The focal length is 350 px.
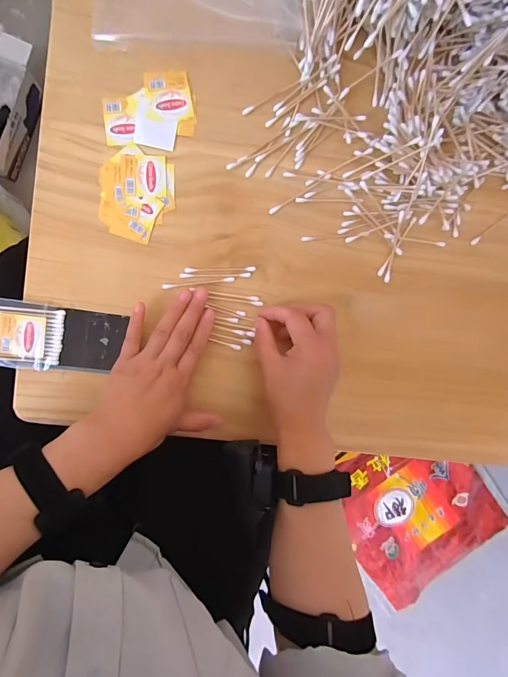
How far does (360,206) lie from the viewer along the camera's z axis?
0.37 m

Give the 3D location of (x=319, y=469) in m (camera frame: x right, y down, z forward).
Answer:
(0.052, 0.111, 0.315)

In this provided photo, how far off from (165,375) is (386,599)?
1113 millimetres

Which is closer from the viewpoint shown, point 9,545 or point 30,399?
point 9,545

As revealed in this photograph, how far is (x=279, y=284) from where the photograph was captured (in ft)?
1.20

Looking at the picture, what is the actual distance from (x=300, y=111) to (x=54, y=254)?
27.9 cm

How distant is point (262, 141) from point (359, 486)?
93.8 centimetres

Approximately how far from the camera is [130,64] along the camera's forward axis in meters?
0.31

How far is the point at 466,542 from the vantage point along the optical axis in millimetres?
1115

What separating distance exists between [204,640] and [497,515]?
119.7 cm

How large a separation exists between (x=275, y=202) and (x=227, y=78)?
12.5 cm

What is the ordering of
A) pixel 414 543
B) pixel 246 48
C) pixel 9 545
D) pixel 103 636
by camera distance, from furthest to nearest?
1. pixel 414 543
2. pixel 246 48
3. pixel 9 545
4. pixel 103 636

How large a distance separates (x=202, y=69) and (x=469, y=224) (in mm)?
320

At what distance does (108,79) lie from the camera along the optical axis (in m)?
0.31

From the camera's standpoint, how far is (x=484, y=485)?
1.09 m

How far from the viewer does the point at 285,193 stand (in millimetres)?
357

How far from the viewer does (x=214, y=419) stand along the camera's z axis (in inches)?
13.94

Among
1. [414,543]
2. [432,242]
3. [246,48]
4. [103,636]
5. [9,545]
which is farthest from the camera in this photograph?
[414,543]

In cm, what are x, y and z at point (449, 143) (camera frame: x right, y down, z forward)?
(19.7, -20.4, 38.5)

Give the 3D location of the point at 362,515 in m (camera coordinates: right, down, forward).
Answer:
(0.281, 0.479, 1.027)

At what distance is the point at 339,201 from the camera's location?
37.1cm

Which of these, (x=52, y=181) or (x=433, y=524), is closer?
(x=52, y=181)
